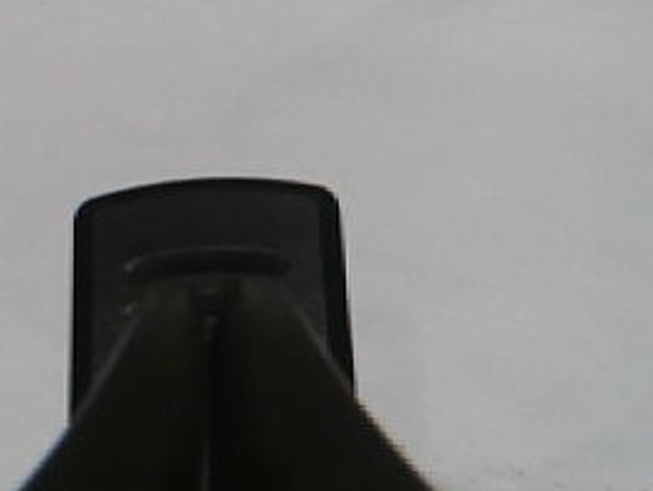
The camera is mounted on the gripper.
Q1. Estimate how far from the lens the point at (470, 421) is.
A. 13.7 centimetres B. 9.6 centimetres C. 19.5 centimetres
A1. C

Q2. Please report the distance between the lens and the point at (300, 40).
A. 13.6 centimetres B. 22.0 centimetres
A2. B

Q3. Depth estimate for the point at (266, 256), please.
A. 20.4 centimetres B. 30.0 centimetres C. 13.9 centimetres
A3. C

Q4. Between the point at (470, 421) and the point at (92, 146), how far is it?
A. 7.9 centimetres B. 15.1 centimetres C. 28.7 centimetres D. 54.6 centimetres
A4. A

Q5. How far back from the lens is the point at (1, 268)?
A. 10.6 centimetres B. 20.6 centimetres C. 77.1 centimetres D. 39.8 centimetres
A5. B

